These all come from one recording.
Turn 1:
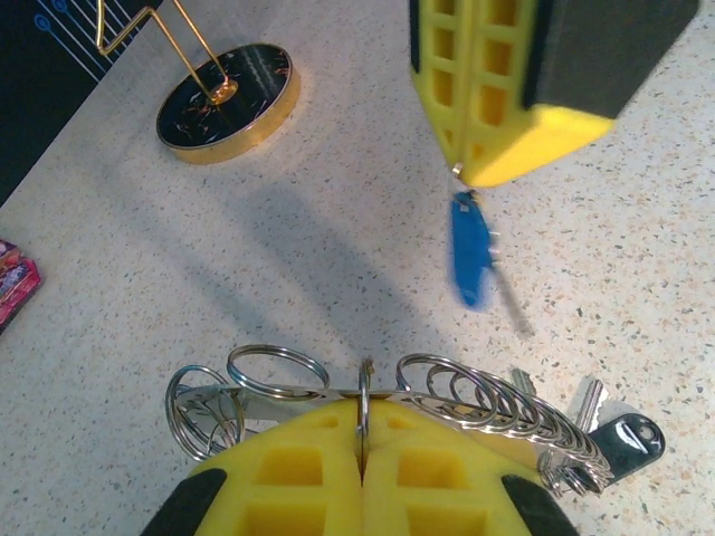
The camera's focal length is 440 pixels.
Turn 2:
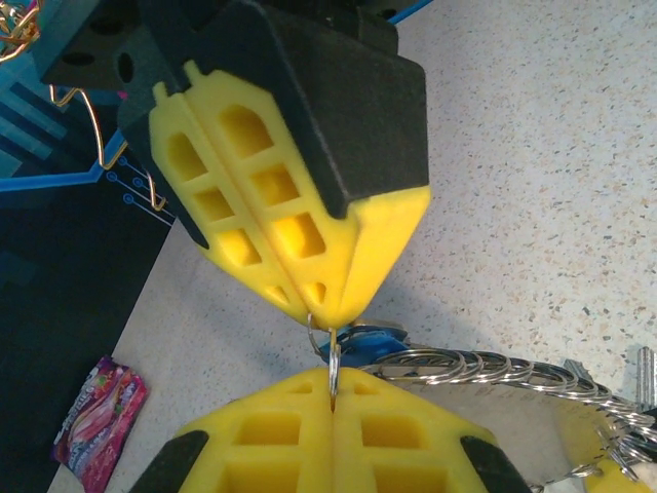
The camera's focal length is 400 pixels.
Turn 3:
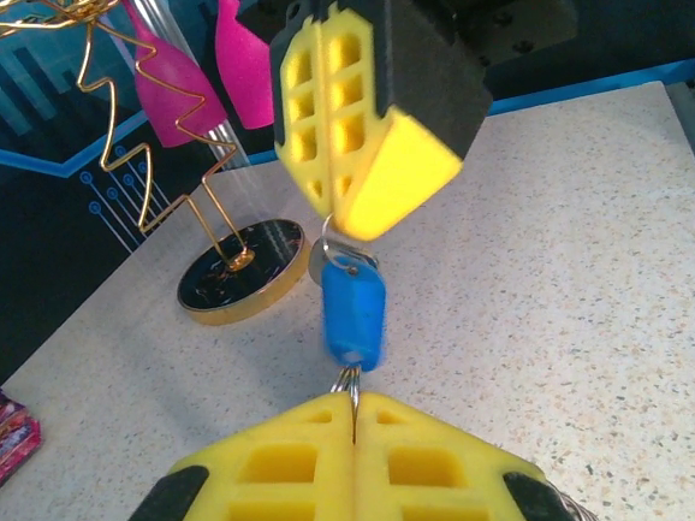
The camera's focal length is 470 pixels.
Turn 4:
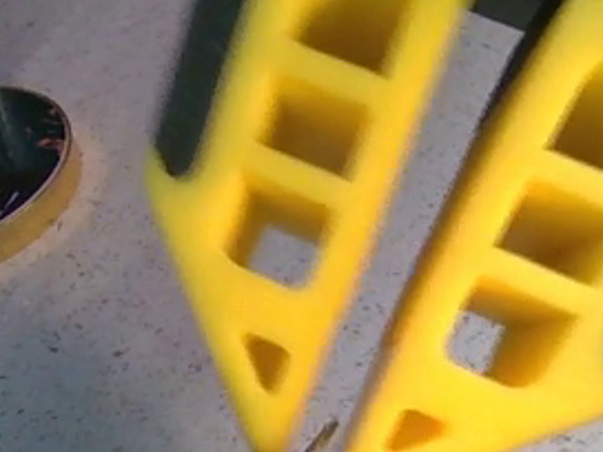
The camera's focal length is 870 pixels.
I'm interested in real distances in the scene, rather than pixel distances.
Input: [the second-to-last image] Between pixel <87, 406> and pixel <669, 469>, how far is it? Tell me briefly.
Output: About 0.464 meters apart.
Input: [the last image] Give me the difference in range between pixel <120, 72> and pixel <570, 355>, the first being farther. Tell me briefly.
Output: Just about 0.461 meters.
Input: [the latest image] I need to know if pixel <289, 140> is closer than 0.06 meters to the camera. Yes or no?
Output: No.
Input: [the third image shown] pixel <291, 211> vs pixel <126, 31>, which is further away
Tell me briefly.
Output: Looks like pixel <126, 31>.
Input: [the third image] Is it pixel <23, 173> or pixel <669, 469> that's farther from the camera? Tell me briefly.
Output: Probably pixel <23, 173>.
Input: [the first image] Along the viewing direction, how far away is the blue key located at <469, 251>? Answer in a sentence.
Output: The blue key located at <469, 251> sits about 0.145 meters away.
